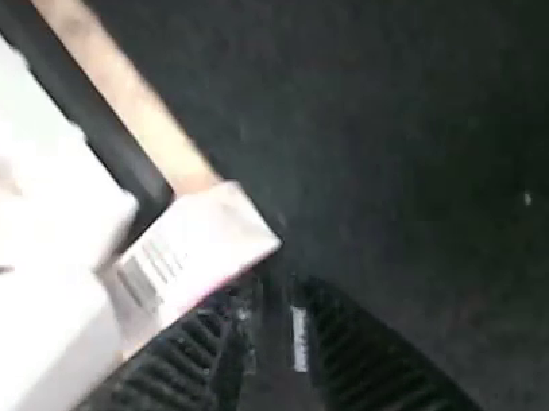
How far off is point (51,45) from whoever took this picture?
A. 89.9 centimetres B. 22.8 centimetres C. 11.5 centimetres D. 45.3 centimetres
C
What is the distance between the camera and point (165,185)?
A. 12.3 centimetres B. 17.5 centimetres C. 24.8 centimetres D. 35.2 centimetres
A
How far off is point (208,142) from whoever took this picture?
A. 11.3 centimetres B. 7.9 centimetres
A
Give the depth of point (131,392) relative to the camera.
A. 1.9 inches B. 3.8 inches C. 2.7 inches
B
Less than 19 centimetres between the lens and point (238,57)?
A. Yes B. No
A
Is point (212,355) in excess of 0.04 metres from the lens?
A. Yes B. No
A
